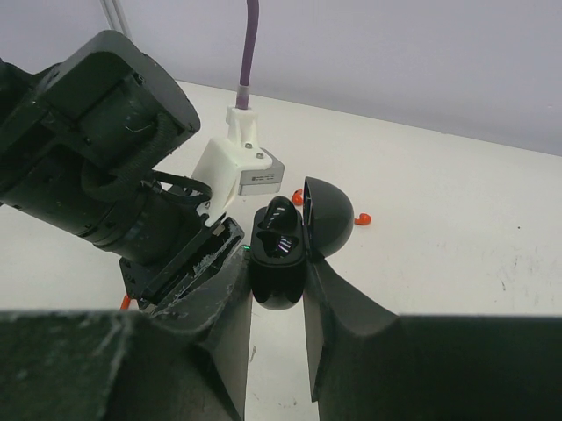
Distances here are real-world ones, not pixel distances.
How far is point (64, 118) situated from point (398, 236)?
0.35 meters

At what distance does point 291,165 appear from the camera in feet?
1.72

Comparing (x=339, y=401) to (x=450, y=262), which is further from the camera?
(x=450, y=262)

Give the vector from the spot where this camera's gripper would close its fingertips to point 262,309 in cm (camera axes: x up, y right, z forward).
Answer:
(-8.0, -1.8, 19.8)

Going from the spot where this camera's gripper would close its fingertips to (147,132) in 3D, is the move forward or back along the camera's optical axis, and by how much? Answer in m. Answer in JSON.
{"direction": "forward", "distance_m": 0.029}

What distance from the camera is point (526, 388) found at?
0.03 m

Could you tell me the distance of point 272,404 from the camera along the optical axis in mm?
281

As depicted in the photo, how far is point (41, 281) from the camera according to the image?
15.23 inches

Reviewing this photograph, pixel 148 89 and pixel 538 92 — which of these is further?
pixel 538 92

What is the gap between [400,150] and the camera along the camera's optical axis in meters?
0.54

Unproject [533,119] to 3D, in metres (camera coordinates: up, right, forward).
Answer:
(0.142, 0.382, 0.515)

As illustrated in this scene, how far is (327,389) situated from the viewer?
0.07 m

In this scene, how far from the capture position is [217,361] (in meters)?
0.06

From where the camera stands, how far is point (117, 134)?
175mm

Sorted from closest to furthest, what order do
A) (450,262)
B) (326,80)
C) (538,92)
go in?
(450,262) < (538,92) < (326,80)

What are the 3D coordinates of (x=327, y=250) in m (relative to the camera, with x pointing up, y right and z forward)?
(-0.013, 0.016, 0.119)

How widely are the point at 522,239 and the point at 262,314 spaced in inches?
12.37

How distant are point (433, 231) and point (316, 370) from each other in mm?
361

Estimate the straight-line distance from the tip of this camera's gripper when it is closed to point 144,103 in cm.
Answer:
10.0

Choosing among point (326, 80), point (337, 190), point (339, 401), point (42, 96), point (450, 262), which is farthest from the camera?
point (326, 80)

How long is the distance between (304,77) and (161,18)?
354 millimetres

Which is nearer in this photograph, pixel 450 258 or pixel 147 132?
pixel 147 132

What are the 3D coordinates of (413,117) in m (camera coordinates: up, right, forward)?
(0.168, 0.232, 0.603)

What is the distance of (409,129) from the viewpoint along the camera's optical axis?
0.58 metres

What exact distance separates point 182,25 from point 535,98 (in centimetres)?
66.7

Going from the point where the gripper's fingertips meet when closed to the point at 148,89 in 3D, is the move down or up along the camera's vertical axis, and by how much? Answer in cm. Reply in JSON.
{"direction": "up", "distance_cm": 7.7}

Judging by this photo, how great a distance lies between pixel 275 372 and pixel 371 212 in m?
0.23
